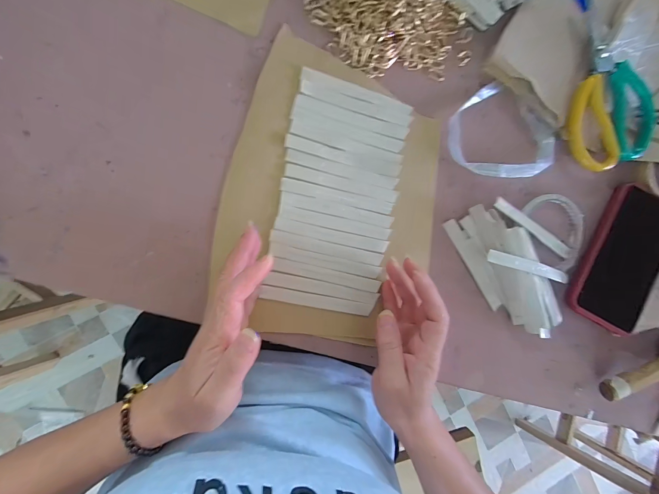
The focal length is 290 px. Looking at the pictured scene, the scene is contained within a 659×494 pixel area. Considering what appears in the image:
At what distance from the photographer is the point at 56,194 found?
0.843ft

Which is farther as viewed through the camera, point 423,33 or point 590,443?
point 590,443

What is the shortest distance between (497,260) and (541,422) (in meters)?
1.194

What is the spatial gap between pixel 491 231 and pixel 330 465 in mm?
266

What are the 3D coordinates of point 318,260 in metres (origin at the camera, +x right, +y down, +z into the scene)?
(-0.011, 0.014, 0.299)

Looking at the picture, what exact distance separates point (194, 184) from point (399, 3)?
0.261 m

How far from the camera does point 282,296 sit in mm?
291

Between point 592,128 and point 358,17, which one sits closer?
point 358,17

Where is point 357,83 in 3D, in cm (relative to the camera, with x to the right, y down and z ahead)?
(2.8, -16.5, 29.5)

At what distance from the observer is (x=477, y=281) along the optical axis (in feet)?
1.066

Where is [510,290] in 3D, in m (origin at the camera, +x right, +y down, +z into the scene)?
(0.197, 0.048, 0.318)

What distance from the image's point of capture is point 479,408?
1.062 meters

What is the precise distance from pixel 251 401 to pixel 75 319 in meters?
0.908

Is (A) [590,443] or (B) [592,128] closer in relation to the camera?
(B) [592,128]

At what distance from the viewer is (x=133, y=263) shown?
10.74 inches

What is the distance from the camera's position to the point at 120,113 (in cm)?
26.8

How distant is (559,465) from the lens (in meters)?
1.128

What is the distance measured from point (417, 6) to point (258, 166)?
22.1cm

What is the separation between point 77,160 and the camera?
10.23 inches

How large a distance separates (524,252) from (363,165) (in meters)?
0.197

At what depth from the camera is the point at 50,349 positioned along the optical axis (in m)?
0.886

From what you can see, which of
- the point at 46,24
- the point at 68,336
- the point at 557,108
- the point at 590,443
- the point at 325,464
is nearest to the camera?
the point at 325,464

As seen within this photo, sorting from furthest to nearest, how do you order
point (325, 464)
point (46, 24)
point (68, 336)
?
point (68, 336) → point (46, 24) → point (325, 464)
